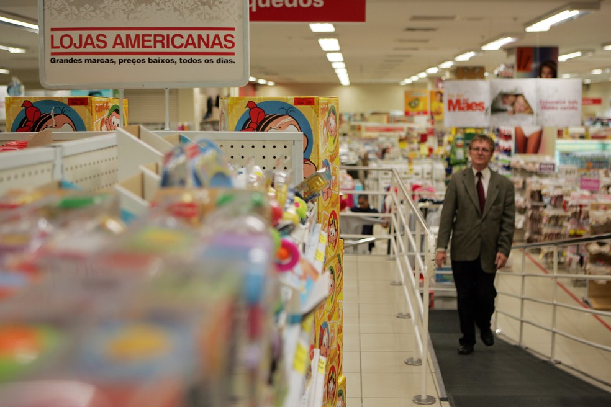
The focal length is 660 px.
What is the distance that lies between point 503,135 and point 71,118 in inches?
412

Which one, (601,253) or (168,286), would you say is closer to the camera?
(168,286)

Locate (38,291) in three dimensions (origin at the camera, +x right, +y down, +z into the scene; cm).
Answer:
(-27, 9, 68)

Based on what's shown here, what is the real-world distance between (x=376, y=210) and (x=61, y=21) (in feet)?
24.4

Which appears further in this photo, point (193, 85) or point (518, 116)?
point (518, 116)

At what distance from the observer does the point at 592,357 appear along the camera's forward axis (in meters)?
6.12

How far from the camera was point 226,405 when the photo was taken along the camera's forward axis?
672mm

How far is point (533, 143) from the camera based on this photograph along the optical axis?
12758mm

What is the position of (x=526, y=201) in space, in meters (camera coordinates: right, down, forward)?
(3.82, -0.04, 11.38)

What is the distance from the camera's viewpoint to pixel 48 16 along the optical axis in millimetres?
2697

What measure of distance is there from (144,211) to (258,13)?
14.5 feet

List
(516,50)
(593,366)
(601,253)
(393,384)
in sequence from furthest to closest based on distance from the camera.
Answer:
1. (516,50)
2. (601,253)
3. (593,366)
4. (393,384)

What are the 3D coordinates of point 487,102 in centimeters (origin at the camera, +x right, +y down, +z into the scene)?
(289, -161, 1045)

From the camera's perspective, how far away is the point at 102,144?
5.72ft

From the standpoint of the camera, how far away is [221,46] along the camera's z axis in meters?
2.72

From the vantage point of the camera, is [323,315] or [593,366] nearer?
[323,315]

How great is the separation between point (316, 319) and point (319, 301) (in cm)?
146

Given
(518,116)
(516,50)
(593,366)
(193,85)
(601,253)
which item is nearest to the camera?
(193,85)

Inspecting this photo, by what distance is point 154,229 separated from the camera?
83 cm

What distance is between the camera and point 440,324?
6.72m

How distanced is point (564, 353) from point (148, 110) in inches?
628

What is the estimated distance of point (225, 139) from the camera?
8.11ft

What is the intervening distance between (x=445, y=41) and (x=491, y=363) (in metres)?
8.60
